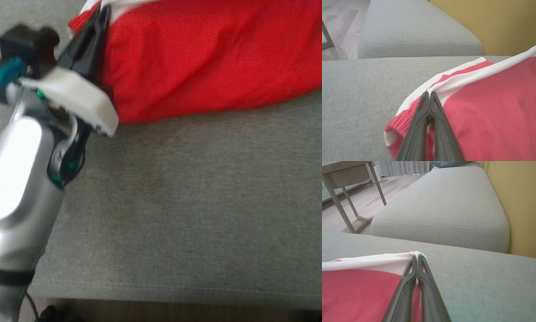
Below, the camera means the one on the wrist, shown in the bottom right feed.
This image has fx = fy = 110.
Which is nearer in depth, the spot at (449, 193) or the wooden side table at (347, 180)?
Answer: spot at (449, 193)
Report the depth difference of the yellow backrest at (525, 201) with respect to the red cloth at (329, 295). In cm, please. Number only.
Answer: 21.2
Ranking the spot at (370, 186) and the spot at (382, 248) by distance from the camera, which comes out farther?
Answer: spot at (370, 186)
Give me the range from the camera to the spot at (478, 186). In cm, please. Number only.
Answer: 62.2
Is the spot at (491, 228) more than 23 centimeters from where the picture was taken? Return a boolean.
Answer: True
The spot at (399, 244) vs the spot at (534, 182), which is nearer the lens?
Answer: spot at (399, 244)
